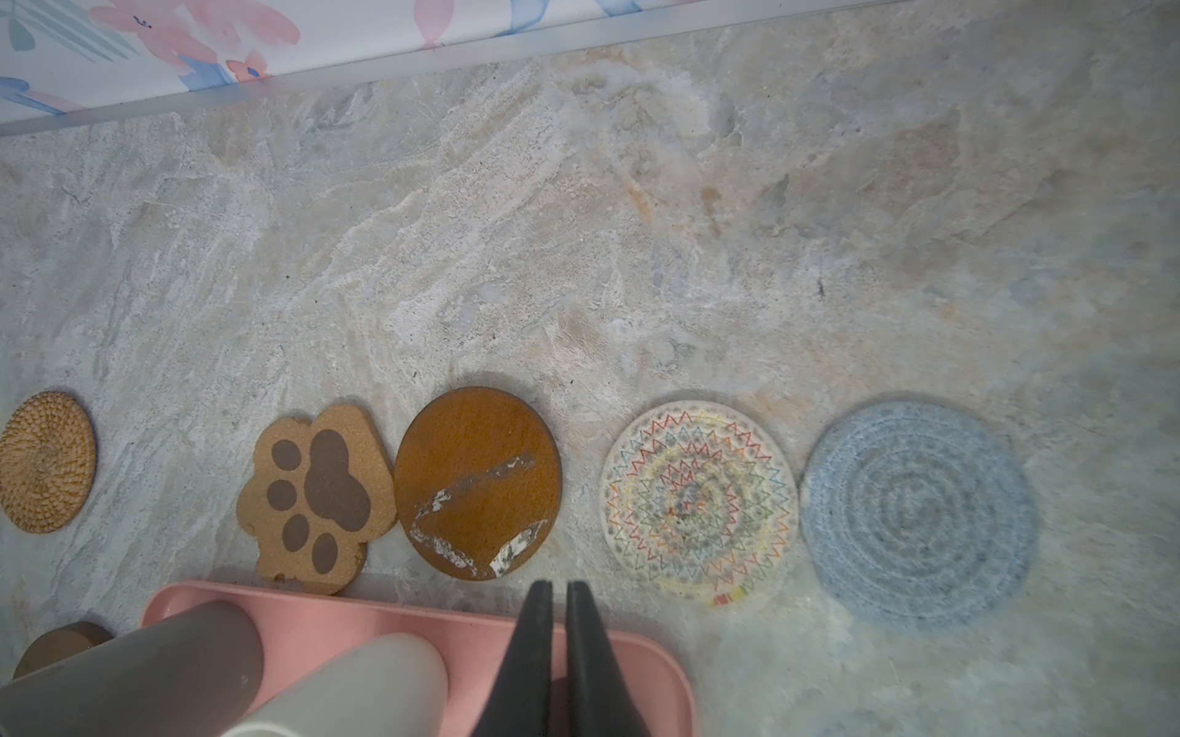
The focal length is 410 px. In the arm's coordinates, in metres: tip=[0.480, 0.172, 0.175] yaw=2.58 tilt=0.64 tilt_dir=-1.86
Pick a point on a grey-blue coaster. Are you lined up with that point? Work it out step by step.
Grey-blue coaster: at (919, 513)
Going straight down, the gripper lands at: (618, 502)
Error right in the picture ≈ 0.156 m
Error up in the picture ≈ -0.001 m
Picture right, in the arm's axes = (cos(yaw), sin(yaw)) = (cos(2.58), sin(2.58)) = (-0.846, 0.533)
Picture up, in the arm's axes = (-sin(yaw), cos(yaw)) = (-0.533, -0.846)
Move = error right · picture right + error up · picture up = 0.156 · (-0.846, 0.533) + (-0.001) · (-0.533, -0.846) = (-0.131, 0.084) m
Goal = tip + move = (0.480, 0.172) + (-0.131, 0.084) = (0.349, 0.256) m
Distance to move = √((-0.131)² + 0.084²) = 0.156 m
Lined up (within 0.02 m)? 0.156 ≥ 0.02, so no
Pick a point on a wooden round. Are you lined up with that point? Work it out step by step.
Wooden round: at (477, 469)
Going straight down, the gripper lands at: (618, 502)
Error right in the picture ≈ -0.088 m
Error up in the picture ≈ 0.016 m
Picture right, in the arm's axes = (cos(yaw), sin(yaw)) = (cos(2.58), sin(2.58)) = (-0.846, 0.533)
Picture up, in the arm's axes = (-sin(yaw), cos(yaw)) = (-0.533, -0.846)
Move = error right · picture right + error up · picture up = -0.088 · (-0.846, 0.533) + 0.016 · (-0.533, -0.846) = (0.066, -0.060) m
Goal = tip + move = (0.480, 0.172) + (0.066, -0.060) = (0.546, 0.112) m
Distance to move = √(0.066² + (-0.060)²) = 0.089 m
Lined up (within 0.02 m)? 0.089 ≥ 0.02, so no
